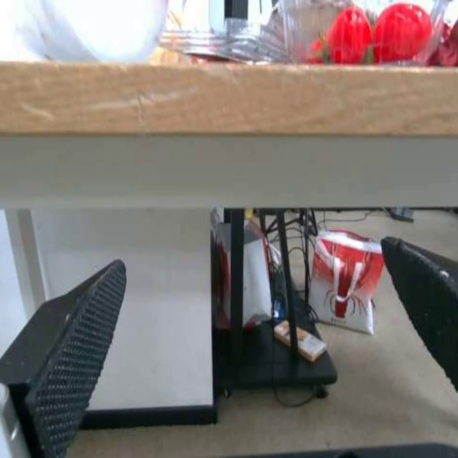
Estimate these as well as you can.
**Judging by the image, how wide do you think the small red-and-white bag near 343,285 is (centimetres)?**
27.1

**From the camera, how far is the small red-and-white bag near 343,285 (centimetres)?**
129.5

